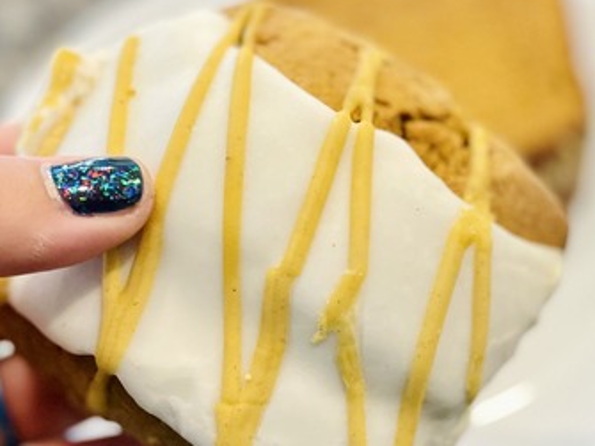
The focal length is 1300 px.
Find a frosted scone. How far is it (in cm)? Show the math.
Location: (288, 260)
Edges: (64, 52), (459, 430)
Apparent size = sqrt((459 - 64)^2 + (430 - 52)^2) = 547 px
Physical size ≈ 8.2 cm
Distance from the camera = focal length * physical size / apparent size = 1300 * 8.2 / 547 = 19.5 cm
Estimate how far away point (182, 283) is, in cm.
19.4
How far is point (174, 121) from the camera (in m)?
0.195
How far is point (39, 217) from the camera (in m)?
0.188
